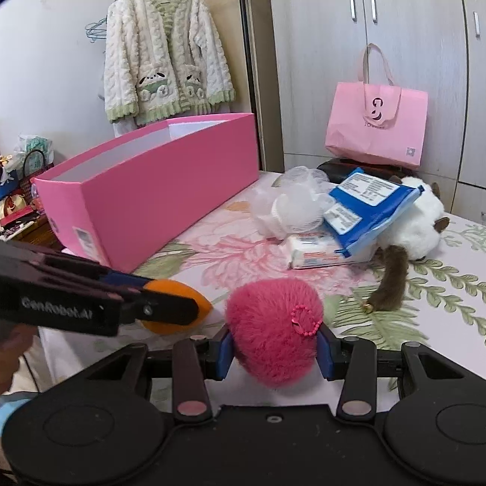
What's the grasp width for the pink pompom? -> Around 4.0 cm
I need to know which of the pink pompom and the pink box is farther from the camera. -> The pink box
